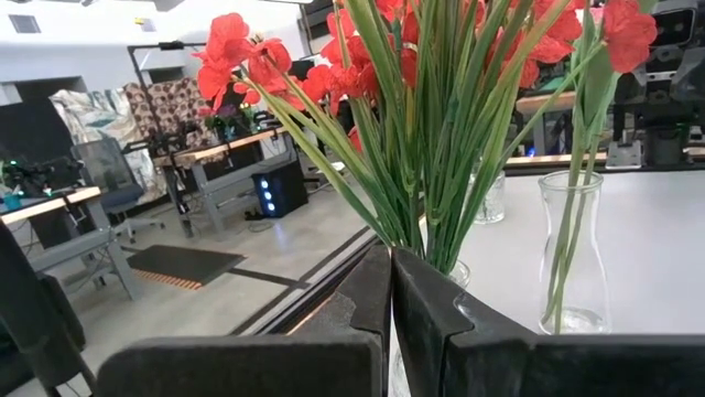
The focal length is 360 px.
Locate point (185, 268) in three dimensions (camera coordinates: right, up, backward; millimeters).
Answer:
(-1429, -558, -2978)

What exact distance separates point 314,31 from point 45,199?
3904 millimetres

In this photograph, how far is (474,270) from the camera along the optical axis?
18.19 inches

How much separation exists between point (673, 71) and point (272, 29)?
4.777 m

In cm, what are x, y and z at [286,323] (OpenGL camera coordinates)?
(-8.4, -14.8, -43.3)

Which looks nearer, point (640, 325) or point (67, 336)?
point (640, 325)

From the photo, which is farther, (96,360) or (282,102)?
(96,360)

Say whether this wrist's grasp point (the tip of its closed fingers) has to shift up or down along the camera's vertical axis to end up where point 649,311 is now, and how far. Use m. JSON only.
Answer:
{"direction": "down", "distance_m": 0.083}

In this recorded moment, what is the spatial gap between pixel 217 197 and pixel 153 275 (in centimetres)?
86.1

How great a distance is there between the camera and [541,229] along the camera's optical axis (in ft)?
1.703

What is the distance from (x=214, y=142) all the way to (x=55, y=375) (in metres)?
2.434

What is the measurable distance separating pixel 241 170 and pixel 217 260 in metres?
0.985

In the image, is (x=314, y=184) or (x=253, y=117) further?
(x=314, y=184)

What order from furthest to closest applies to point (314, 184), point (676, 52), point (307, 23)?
point (307, 23) > point (314, 184) > point (676, 52)

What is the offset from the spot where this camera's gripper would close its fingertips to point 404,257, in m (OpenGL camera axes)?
(0.003, 0.004, 0.013)

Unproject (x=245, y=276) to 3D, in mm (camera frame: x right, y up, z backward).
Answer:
(-817, -547, -2625)

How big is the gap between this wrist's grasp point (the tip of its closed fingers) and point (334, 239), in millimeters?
2809

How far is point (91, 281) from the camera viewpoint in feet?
10.280

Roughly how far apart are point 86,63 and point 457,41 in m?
5.287

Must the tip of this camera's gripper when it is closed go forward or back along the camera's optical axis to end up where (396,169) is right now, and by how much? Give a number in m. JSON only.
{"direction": "forward", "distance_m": 0.059}

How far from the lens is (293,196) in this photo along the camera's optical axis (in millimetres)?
3757

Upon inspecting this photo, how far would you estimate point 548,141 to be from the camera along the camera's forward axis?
185.6cm

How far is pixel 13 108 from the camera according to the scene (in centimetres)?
353.9

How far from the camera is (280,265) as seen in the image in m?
2.679

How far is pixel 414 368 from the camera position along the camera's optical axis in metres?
0.078

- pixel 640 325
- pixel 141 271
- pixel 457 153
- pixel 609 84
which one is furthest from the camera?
pixel 141 271

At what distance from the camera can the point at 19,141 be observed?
3.481 metres
